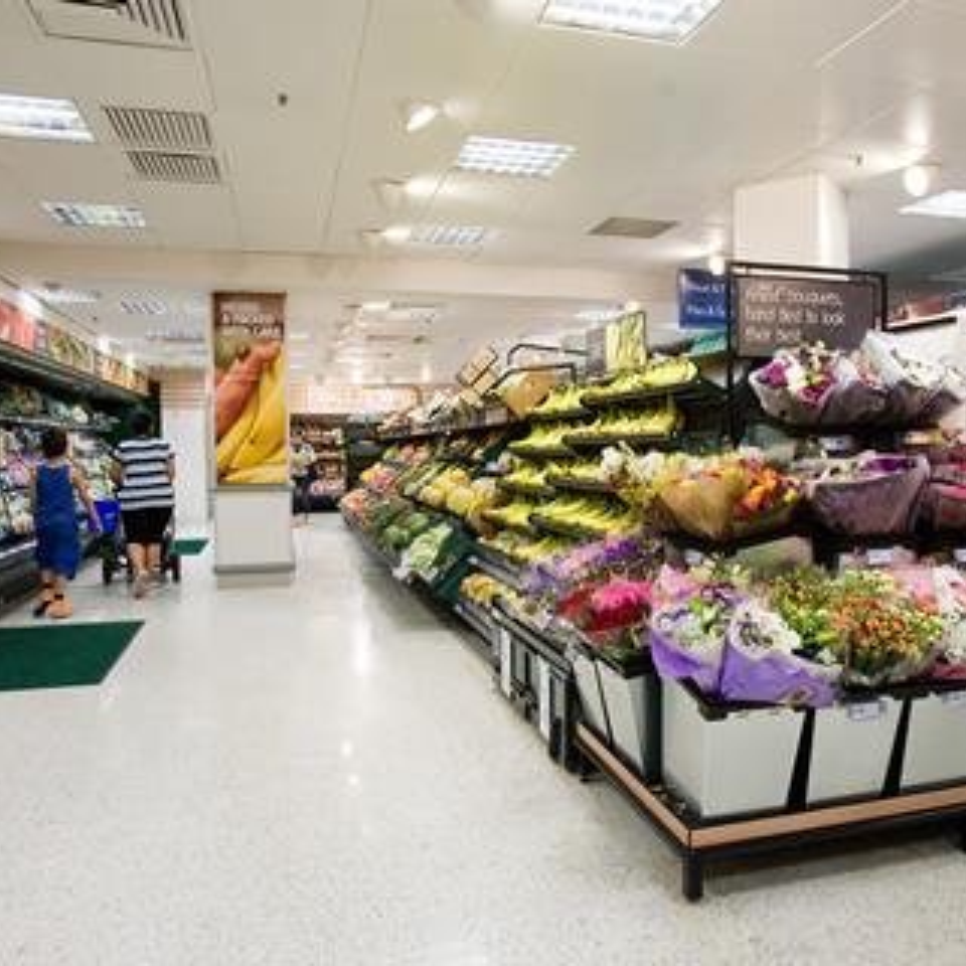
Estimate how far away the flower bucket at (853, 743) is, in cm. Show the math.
Edges: (853, 702), (853, 797)
Physical size ≈ 30.1 cm
Size in pixels = 797 - 702 = 95 px
Focal length ≈ 860 px
Depth = focal length * physical size / size in pixels = 860 * 30.1 / 95 = 272.5 cm
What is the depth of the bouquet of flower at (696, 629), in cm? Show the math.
Edges: (705, 563), (705, 694)
Physical size ≈ 39.5 cm
Size in pixels = 694 - 563 = 131 px
Depth = focal length * physical size / size in pixels = 860 * 39.5 / 131 = 259.3 cm
